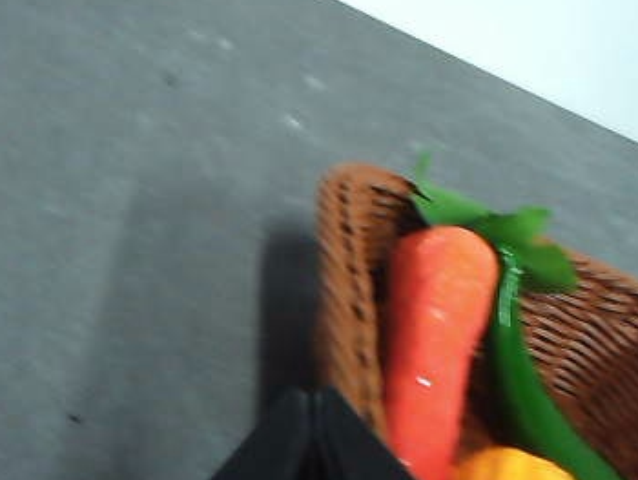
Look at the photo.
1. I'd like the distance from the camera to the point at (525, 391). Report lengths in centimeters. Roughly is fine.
Estimated at 33 centimeters.
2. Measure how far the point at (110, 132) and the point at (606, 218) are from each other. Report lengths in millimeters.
I'd say 402 millimeters.
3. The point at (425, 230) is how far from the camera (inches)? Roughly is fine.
13 inches or so.
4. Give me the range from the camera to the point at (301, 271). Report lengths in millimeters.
The depth is 387 millimeters.
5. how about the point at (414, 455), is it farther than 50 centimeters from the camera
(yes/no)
No
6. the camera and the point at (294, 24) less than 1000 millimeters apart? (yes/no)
Yes
